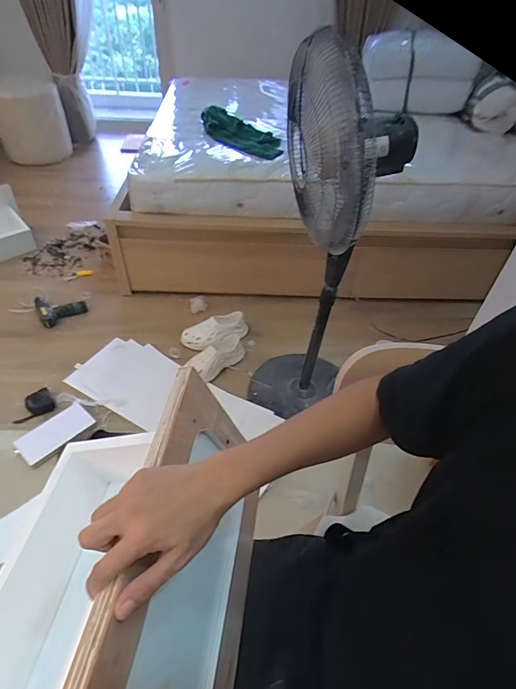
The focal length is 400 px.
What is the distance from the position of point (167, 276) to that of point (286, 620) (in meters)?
1.63

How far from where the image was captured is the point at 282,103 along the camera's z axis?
2.11 m

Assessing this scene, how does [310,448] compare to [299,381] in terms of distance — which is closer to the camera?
[310,448]

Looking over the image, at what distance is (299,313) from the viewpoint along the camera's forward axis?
5.805 feet

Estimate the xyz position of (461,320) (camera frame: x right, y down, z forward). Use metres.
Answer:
(0.867, -0.100, 1.693)

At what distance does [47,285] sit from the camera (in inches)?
71.58

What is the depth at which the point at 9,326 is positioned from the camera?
5.376ft

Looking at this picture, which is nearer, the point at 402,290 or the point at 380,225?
the point at 380,225

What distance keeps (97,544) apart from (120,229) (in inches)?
59.66

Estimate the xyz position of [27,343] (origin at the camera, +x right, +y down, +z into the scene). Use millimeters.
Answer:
(-928, -6, 1592)

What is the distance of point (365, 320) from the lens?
1.73 m

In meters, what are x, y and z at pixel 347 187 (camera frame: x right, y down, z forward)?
(0.214, -0.375, 0.948)

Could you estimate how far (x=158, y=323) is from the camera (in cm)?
172.6

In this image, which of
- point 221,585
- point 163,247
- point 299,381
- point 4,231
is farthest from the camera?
point 4,231

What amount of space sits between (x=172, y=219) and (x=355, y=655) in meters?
1.52

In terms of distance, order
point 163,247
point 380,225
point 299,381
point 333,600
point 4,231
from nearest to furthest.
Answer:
1. point 333,600
2. point 299,381
3. point 380,225
4. point 163,247
5. point 4,231

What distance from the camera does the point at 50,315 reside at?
1667 mm

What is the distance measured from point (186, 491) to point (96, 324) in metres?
1.50

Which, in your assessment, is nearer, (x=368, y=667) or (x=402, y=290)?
(x=368, y=667)

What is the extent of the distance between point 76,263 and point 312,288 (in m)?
1.19

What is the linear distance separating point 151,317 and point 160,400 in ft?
1.39

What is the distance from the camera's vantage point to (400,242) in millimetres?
1601

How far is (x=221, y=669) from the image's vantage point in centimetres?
44.8
